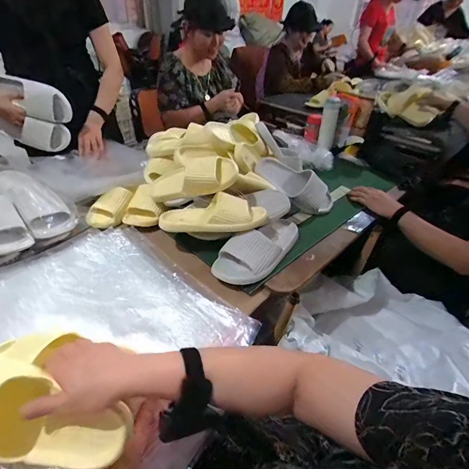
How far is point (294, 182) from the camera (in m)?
0.849
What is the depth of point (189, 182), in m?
0.719
